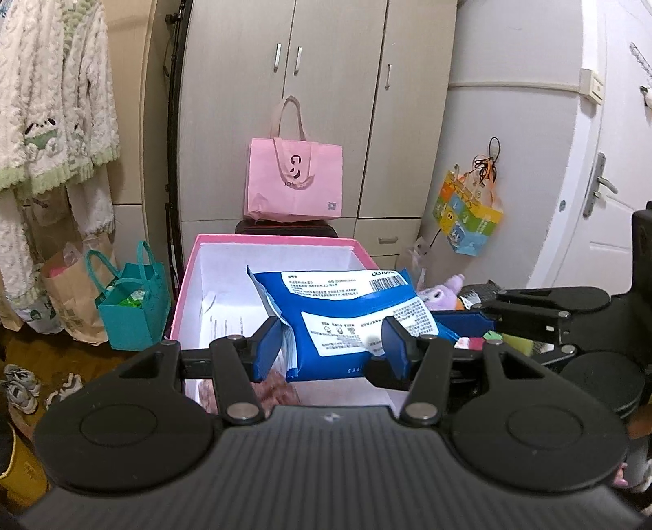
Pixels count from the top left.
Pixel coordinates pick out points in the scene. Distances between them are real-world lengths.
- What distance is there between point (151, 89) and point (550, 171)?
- 1.408 metres.
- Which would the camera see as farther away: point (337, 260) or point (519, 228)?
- Point (519, 228).
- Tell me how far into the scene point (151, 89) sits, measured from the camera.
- 0.901 metres.
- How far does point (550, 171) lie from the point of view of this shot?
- 0.708 metres.
